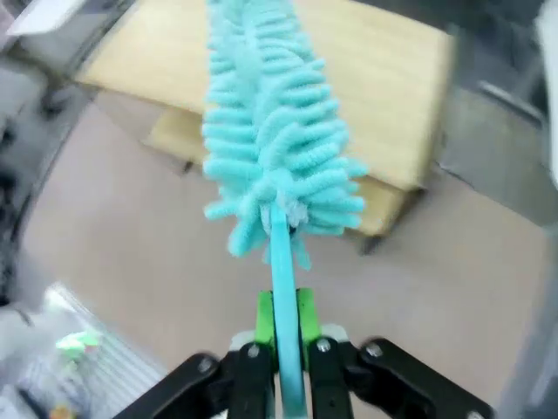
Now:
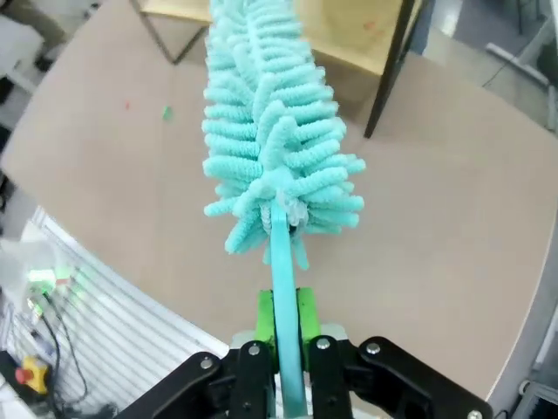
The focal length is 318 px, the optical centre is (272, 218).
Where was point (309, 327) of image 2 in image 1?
on the gripper
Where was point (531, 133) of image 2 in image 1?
[510, 229]
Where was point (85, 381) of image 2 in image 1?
out of view
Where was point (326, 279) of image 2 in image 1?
hidden
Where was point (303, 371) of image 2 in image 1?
on the gripper
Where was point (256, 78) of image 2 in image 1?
moved
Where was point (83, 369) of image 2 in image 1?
out of view
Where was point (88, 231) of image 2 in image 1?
[115, 316]
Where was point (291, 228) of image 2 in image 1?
on the gripper
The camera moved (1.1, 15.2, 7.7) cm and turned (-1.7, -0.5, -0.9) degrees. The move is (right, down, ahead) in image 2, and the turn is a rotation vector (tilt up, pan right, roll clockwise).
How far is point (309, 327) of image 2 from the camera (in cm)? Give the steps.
In image 1: it moves with the camera, so can't triangulate
Depth by eye ≈ 11.4 cm
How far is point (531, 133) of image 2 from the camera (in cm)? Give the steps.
In image 1: (510, 229)
Lens distortion: too large to triangulate
Depth by eye ≈ 38.4 cm
